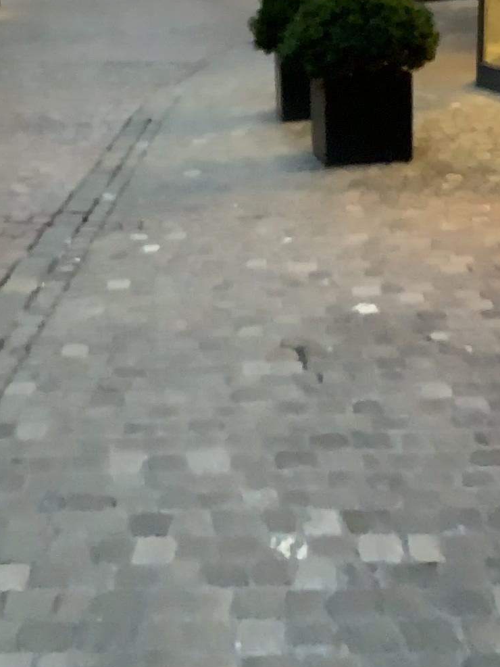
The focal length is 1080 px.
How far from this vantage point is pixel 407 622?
7.10 feet

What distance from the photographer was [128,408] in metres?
3.13

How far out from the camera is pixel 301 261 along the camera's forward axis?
4.36m

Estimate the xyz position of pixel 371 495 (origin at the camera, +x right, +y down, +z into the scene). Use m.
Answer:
(0.28, 0.37, 2.62)

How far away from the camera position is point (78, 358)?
3.50 metres

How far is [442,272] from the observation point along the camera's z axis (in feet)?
13.6

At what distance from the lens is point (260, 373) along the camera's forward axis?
3337mm

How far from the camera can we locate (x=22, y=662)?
2.07 metres

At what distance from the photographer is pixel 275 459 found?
2806 mm

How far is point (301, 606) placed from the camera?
2.21 metres
